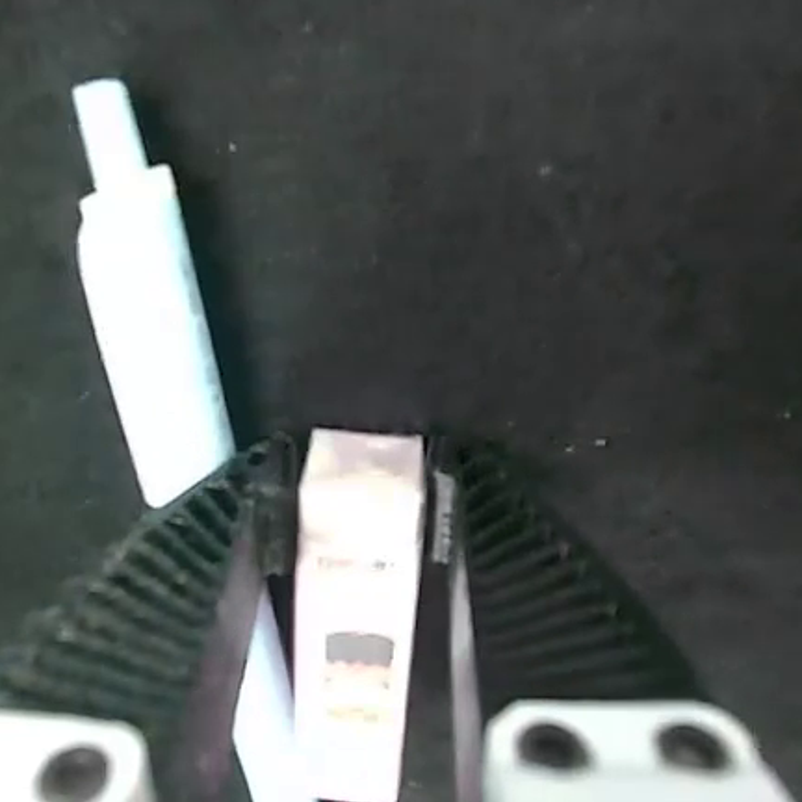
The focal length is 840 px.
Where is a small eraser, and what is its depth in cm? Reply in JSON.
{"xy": [359, 632], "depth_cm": 12.2}
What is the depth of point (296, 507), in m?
0.115
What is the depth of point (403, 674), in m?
0.125
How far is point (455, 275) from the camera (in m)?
0.110
